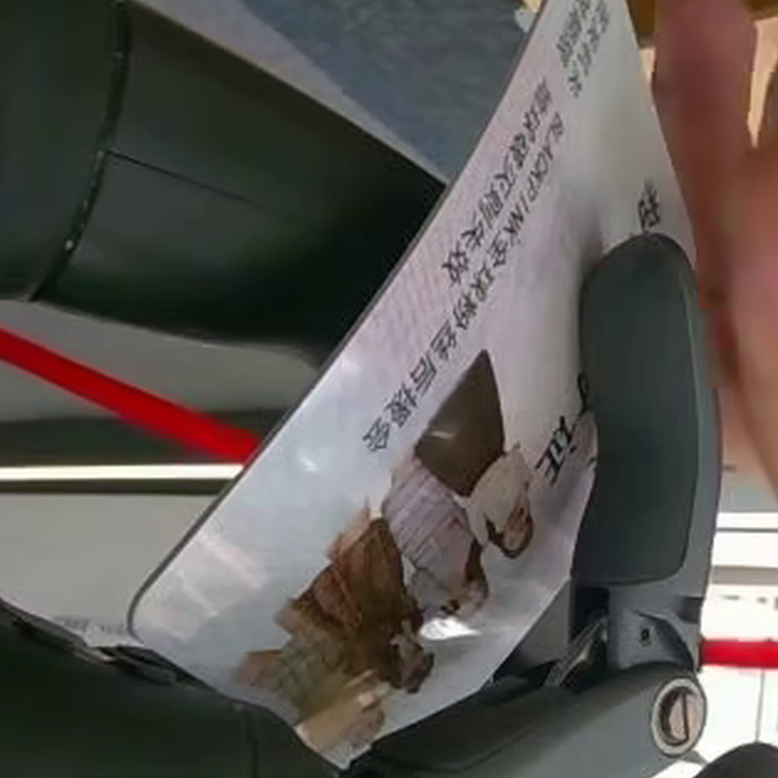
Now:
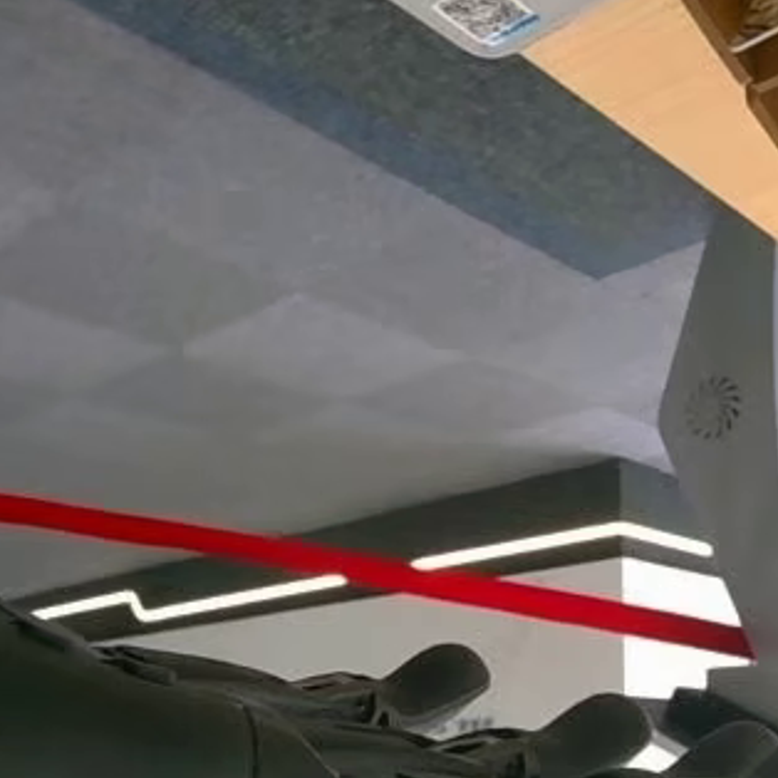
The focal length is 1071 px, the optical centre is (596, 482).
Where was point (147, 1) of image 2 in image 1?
out of view
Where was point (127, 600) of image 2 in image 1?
out of view
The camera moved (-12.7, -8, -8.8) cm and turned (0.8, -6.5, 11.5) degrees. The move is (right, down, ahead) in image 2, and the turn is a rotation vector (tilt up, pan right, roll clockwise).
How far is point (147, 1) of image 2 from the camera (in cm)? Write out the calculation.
Match in image 1: out of view, so can't triangulate
Depth: about 147.3 cm
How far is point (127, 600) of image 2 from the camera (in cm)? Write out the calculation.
Match in image 1: out of view, so can't triangulate
Depth: about 474.3 cm
